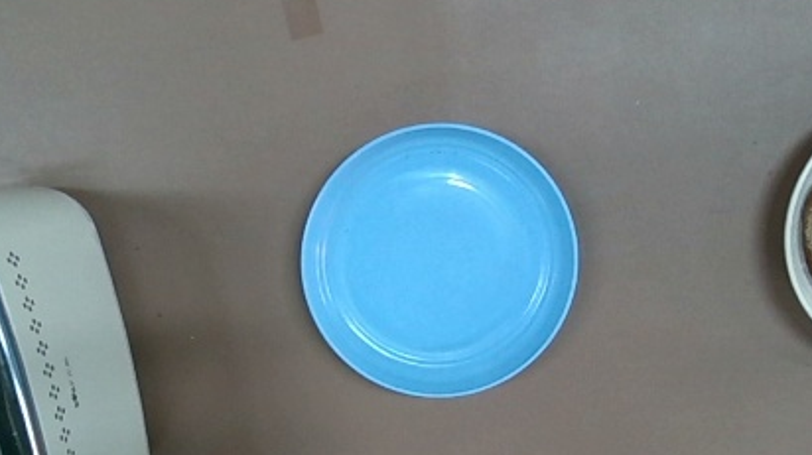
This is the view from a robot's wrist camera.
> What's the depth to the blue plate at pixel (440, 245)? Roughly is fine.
The camera is 564 mm from the blue plate at pixel (440, 245).
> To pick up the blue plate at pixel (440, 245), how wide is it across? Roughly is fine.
Probably around 199 mm.
